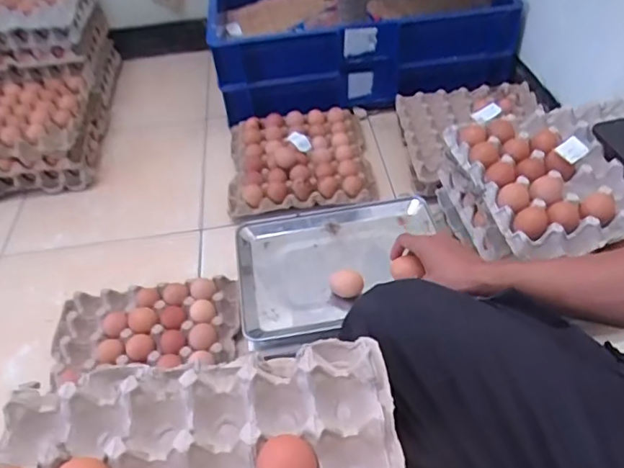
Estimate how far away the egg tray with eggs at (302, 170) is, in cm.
111.8
